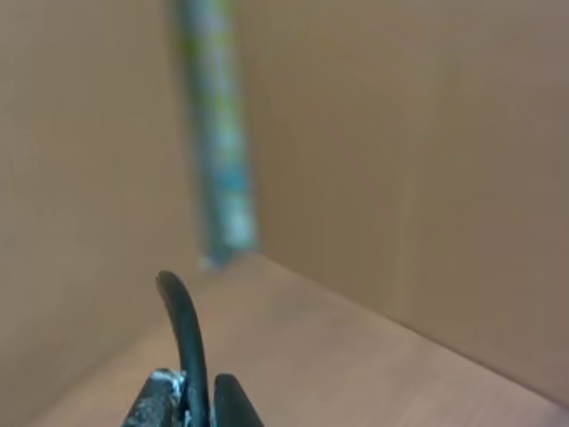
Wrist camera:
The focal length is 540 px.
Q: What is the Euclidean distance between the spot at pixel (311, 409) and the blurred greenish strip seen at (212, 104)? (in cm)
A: 33.4
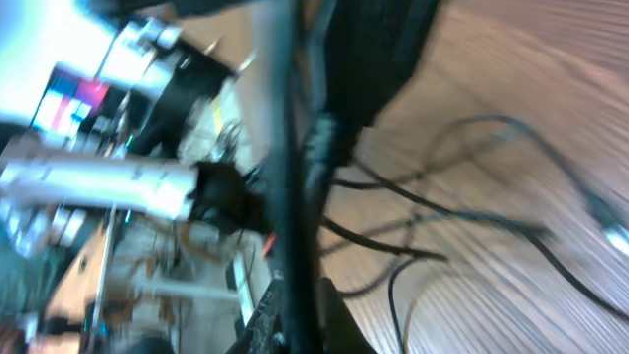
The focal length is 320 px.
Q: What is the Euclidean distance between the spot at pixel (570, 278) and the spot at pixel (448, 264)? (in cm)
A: 9.6
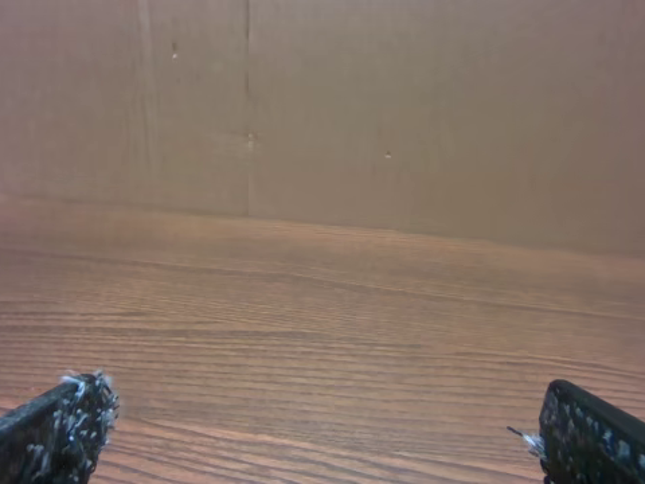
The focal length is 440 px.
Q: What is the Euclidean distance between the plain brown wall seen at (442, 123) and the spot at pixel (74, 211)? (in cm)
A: 53.2
